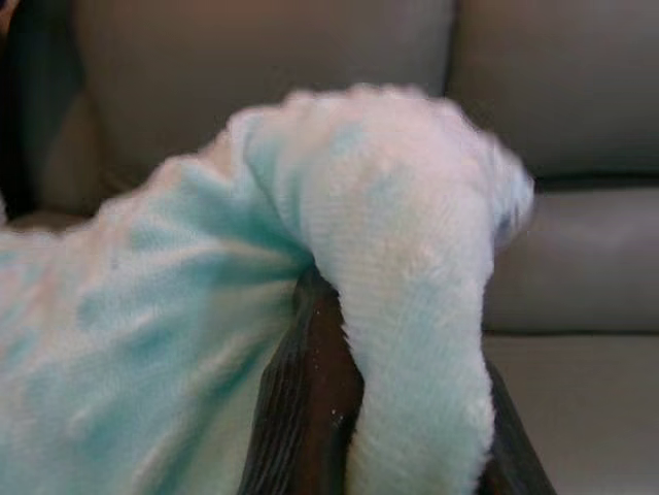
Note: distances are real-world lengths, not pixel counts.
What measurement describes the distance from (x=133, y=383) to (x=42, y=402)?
0.018 m

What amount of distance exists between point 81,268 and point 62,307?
0.011 m

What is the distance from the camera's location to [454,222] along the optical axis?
0.062 meters

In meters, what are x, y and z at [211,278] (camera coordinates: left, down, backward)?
(0.027, 0.009, -0.098)

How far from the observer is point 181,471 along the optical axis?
8.2cm

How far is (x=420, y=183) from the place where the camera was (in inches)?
2.58

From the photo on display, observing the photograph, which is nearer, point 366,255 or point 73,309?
point 366,255

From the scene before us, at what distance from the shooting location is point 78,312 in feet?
0.295

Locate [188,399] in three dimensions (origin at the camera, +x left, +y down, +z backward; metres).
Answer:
(0.029, 0.032, -0.086)

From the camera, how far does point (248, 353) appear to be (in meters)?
0.094

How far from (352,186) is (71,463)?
0.252 feet

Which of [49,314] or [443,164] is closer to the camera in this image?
[443,164]

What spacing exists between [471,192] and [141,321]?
70 mm

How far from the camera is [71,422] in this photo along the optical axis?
8.2 centimetres

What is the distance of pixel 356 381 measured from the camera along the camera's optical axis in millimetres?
61

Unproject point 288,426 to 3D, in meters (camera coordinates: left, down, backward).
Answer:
(0.005, 0.025, -0.057)

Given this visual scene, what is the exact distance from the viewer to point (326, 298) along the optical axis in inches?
2.79

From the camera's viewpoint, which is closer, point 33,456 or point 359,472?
point 359,472

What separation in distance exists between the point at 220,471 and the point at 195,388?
0.017 metres

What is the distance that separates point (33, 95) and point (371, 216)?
39.43 inches

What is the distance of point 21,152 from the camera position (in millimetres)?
852
